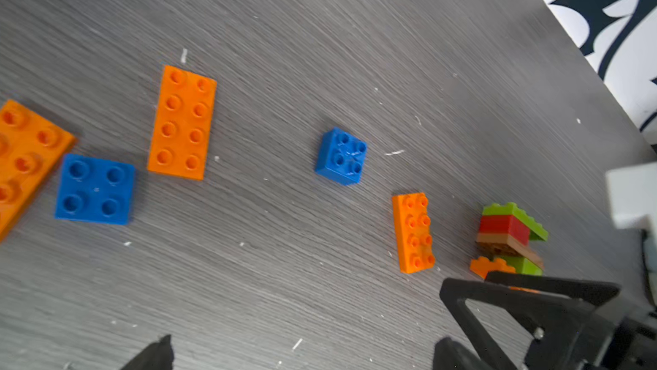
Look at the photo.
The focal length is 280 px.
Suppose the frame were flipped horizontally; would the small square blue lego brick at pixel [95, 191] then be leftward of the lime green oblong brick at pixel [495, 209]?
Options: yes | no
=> no
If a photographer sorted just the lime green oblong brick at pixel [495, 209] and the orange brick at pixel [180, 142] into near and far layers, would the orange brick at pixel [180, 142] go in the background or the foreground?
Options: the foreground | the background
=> the foreground
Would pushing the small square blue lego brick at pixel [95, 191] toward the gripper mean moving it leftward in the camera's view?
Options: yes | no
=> no
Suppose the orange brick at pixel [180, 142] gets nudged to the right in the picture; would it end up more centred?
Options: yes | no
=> yes
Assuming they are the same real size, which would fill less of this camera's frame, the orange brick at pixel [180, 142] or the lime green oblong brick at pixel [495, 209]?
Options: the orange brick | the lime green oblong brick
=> the lime green oblong brick
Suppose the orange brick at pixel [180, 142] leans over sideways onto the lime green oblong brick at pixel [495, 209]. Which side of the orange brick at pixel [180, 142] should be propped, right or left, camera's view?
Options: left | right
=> right
